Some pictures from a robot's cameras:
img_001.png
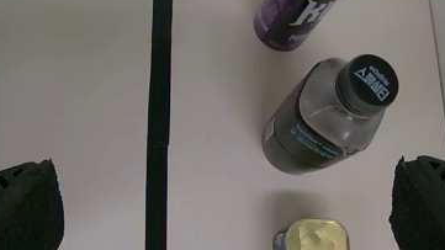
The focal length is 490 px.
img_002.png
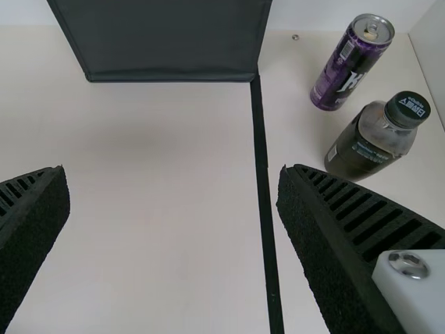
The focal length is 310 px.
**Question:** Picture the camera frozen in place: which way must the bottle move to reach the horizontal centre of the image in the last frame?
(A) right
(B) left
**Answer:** (B) left

